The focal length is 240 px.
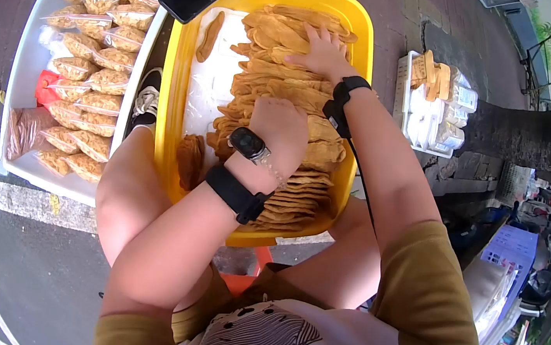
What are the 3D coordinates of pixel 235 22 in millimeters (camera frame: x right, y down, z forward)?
(-98, -383, 518)

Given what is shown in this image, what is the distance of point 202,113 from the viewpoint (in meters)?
0.56

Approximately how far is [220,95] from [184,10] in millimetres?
268

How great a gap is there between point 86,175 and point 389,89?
1.08m

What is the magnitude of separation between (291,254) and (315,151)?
752mm

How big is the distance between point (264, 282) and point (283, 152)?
36.8cm

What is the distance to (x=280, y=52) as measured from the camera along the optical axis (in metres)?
0.47

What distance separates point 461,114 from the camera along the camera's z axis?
2.581 ft

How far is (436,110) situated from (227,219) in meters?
0.94

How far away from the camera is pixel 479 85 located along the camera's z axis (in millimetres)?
1109

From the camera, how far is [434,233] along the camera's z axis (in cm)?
19.5

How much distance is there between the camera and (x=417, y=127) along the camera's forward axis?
78.1cm

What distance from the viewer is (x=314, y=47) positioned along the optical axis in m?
0.39

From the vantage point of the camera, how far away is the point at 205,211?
204 millimetres

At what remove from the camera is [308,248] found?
1.11m

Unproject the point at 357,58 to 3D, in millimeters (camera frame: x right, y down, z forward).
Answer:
(193, -258, 482)

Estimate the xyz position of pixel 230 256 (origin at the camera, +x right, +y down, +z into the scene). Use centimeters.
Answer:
(-19.4, 37.6, 99.9)

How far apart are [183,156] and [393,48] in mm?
908
